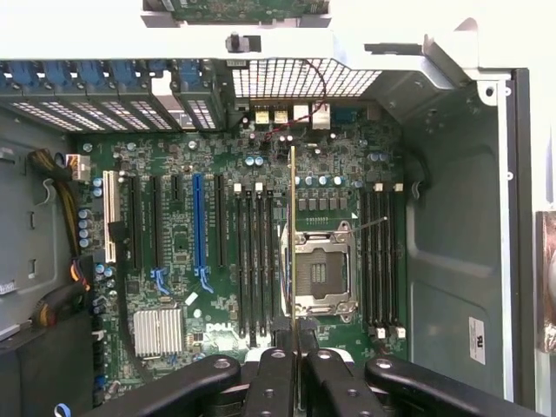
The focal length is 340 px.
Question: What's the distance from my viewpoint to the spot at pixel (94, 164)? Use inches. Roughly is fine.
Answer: 13 inches.

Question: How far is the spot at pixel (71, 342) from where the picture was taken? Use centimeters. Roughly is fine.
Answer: 27 centimeters.

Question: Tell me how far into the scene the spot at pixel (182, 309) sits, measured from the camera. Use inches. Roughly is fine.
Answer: 13 inches.

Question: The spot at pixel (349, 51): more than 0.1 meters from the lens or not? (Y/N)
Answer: Y.

